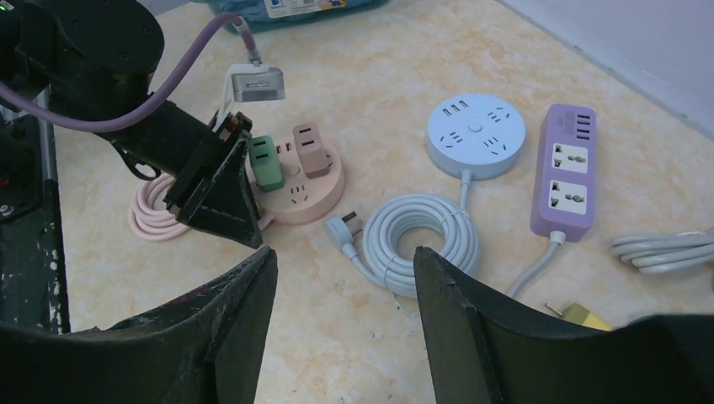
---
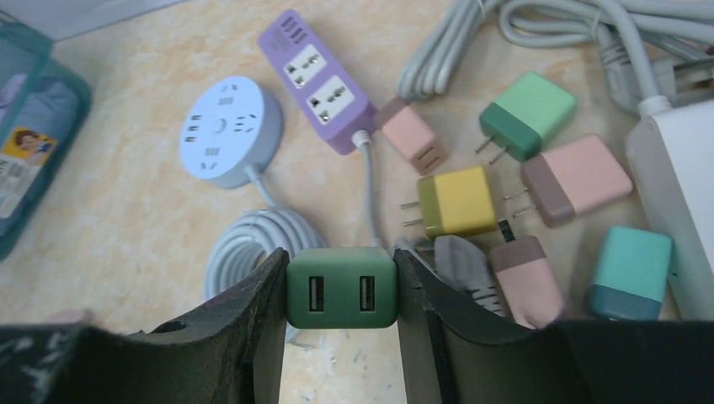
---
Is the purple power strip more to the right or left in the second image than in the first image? Left.
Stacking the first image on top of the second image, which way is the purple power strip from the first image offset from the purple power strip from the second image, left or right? Right.
